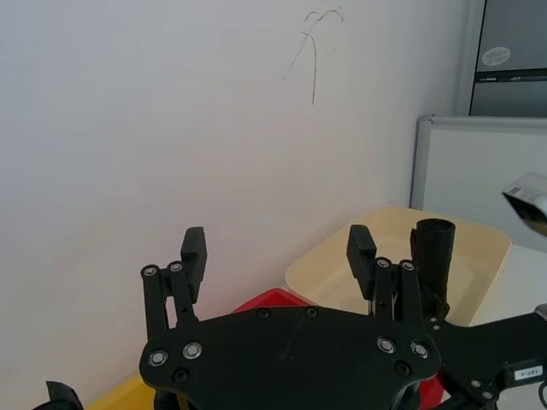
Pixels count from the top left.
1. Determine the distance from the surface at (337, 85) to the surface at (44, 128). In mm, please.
Close to 445 millimetres.
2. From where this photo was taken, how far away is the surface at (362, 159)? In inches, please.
Depth: 27.8 inches.
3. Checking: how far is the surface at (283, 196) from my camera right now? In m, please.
I'd say 0.561 metres.
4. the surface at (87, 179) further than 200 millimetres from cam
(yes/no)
yes
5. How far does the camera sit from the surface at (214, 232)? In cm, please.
That's 46.9 centimetres.
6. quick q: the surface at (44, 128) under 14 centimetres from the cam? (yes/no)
no
